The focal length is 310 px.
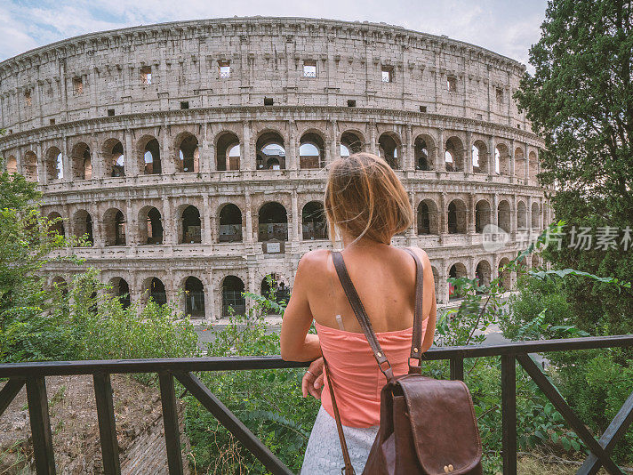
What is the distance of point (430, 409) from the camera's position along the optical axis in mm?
974

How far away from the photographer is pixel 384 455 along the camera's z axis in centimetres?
102

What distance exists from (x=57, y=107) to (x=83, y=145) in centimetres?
325

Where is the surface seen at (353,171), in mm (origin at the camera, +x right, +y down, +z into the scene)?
(150, -265, 1236)

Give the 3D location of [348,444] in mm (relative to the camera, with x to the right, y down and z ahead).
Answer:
(136, 877, 1308)

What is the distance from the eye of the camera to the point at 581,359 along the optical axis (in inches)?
380

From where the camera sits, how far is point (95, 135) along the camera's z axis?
19661 mm

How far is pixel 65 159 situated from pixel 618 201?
27575 mm

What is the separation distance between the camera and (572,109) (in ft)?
31.6

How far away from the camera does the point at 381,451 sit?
1036mm

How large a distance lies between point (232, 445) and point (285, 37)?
828 inches

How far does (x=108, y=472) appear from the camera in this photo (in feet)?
6.12

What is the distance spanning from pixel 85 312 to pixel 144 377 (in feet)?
10.7

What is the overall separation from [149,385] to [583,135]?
13.7 metres

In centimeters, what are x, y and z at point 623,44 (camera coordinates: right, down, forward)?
(864, -543, 847)

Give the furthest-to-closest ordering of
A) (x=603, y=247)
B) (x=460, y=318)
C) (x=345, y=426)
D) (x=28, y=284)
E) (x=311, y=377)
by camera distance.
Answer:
1. (x=603, y=247)
2. (x=28, y=284)
3. (x=460, y=318)
4. (x=311, y=377)
5. (x=345, y=426)

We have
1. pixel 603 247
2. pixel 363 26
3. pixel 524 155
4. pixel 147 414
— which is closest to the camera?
pixel 147 414

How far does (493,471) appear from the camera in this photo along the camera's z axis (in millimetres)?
3060

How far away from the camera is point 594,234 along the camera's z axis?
9550mm

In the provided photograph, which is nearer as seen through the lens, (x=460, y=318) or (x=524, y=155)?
(x=460, y=318)

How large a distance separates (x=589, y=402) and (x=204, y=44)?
23.8 metres

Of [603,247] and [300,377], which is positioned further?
[603,247]
